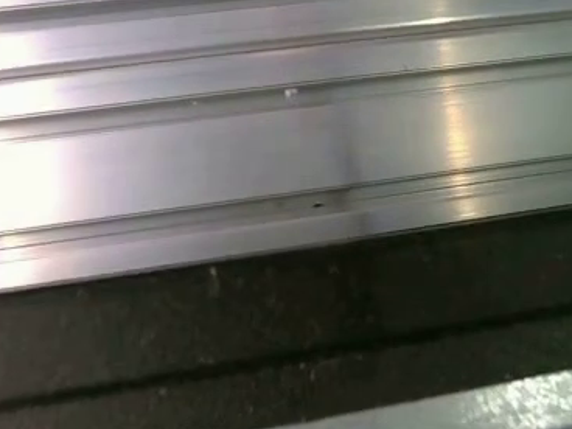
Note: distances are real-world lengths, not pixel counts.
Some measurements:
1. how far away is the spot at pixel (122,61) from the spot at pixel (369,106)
9.3 cm.
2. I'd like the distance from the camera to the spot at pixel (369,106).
23.3 cm.
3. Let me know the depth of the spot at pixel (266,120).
23.1 cm.
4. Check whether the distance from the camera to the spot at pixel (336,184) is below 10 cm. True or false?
False.
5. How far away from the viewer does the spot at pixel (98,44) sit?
22.4 cm.
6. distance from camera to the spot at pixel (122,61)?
22.5 cm.
